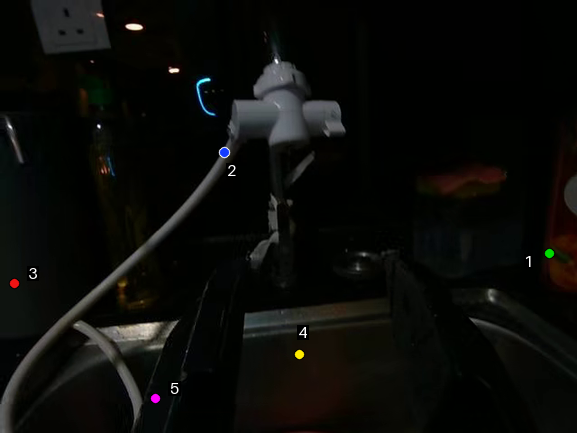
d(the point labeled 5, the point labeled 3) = 42.1 centimetres
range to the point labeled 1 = 42.3 centimetres
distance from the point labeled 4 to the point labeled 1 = 31.9 centimetres
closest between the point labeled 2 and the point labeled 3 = the point labeled 2
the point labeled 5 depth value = 6.1 centimetres
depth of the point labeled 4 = 43.6 centimetres
